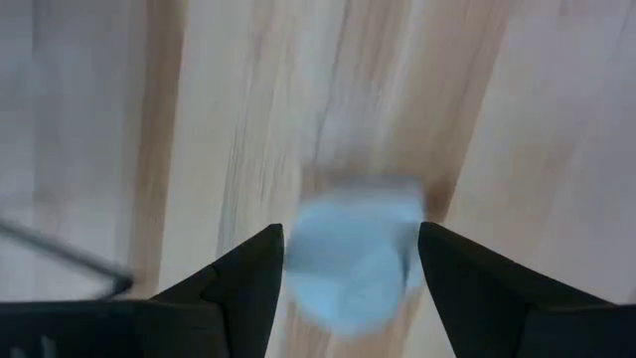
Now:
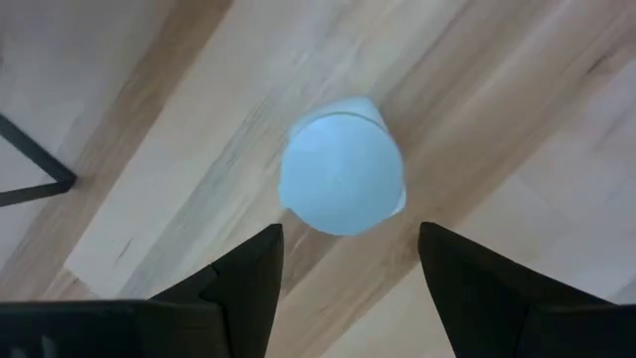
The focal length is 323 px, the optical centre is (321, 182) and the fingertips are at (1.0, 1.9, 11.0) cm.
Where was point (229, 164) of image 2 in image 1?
[233, 213]
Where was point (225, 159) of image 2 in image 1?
[228, 211]
